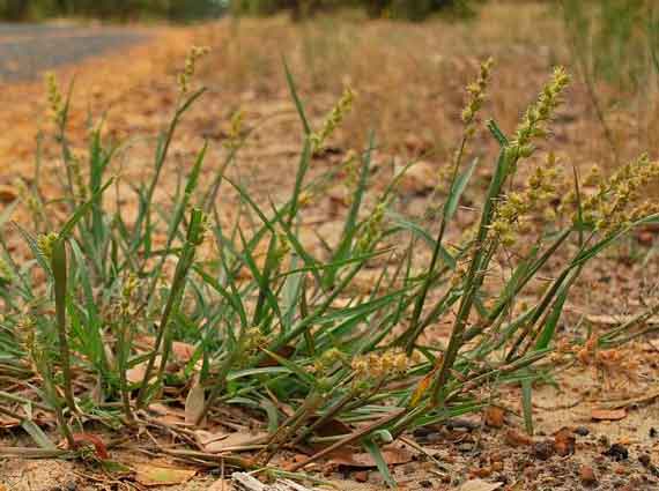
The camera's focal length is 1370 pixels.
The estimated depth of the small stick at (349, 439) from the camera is 836 millimetres.
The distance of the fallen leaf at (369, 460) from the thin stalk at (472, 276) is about 167 millimetres.
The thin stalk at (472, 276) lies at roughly 780 millimetres from the camera.
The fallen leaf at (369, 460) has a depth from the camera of 881 millimetres.
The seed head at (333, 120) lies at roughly 939 millimetres from the camera.
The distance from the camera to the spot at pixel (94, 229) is 1077 millimetres.
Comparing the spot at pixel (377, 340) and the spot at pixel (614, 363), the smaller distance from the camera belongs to the spot at pixel (614, 363).
